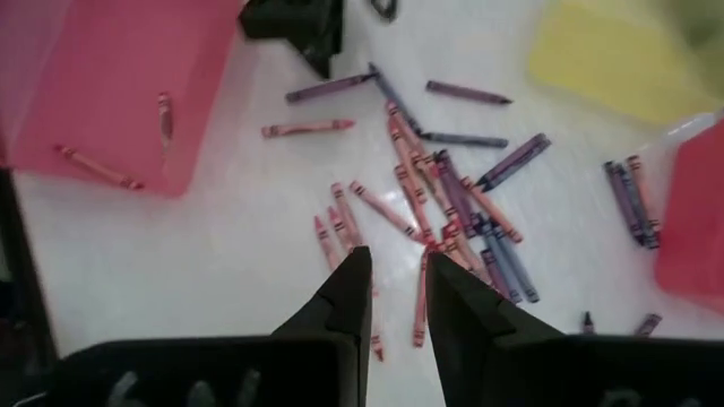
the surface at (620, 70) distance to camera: 42.6 cm.
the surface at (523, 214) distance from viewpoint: 38.0 cm.
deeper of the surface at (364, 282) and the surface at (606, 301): The surface at (606, 301).
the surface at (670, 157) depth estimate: 40.2 cm.
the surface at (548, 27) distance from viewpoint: 43.1 cm.
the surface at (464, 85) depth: 41.2 cm.
